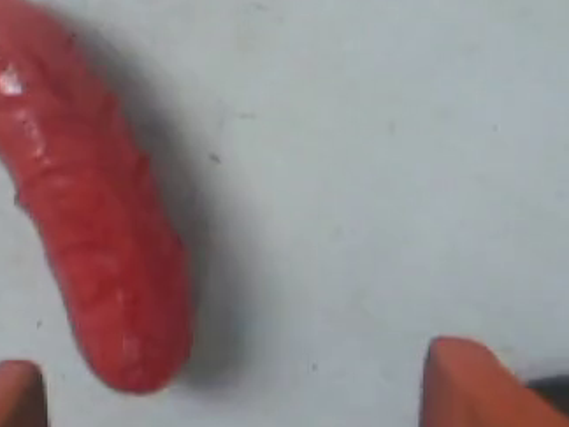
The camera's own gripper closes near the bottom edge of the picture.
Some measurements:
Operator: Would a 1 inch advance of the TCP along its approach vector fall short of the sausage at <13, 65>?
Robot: Yes
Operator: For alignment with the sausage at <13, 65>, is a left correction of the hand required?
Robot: Yes
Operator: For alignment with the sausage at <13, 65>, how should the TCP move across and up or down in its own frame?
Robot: Left: 4.3 cm, up: 3.6 cm
